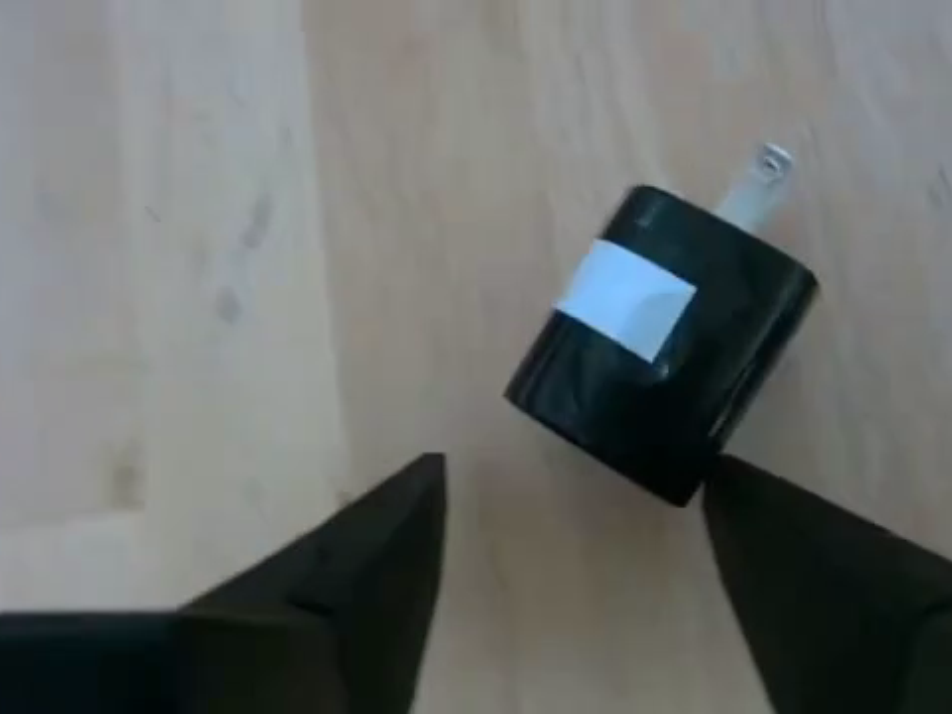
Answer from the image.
- In the wrist camera image, what side-to-side and up-down translation aligns the tool tip with the black cube adapter?
- 1.2 cm to the right and 3.3 cm up.
- The white label is the target. How far do I shift sideways and vertically to align?
- Approximately 0.5 cm to the right and 3.4 cm up.
